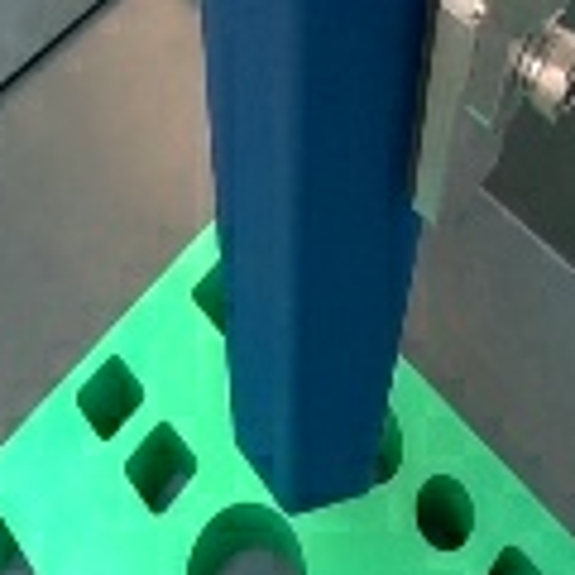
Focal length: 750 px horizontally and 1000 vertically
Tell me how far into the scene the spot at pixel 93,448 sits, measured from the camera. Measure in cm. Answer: 35.9 centimeters
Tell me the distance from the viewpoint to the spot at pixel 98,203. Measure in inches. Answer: 18.8 inches
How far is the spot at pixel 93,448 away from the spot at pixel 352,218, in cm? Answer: 24.8 centimeters
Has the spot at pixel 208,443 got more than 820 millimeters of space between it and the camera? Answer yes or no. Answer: No
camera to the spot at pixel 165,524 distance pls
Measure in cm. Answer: 34.3 centimeters
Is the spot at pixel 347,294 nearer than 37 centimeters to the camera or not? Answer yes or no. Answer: Yes
